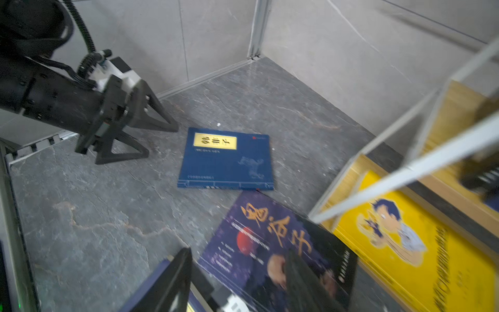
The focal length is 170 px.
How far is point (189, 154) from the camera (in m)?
0.362
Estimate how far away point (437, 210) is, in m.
0.324
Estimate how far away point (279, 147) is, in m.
0.417
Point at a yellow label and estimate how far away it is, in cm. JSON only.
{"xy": [215, 141], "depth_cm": 38.5}
